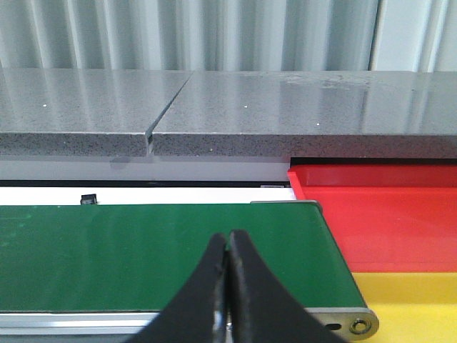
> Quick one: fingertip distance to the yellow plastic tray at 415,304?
30.1 centimetres
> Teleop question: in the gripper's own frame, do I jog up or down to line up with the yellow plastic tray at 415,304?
down
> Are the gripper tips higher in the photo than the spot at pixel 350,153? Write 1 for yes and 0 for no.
0
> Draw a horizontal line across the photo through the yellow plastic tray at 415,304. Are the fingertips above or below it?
above
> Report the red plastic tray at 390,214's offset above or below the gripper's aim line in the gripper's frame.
down 16.8 centimetres
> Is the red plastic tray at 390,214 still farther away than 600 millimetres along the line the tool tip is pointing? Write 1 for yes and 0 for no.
0
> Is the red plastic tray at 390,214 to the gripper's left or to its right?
right
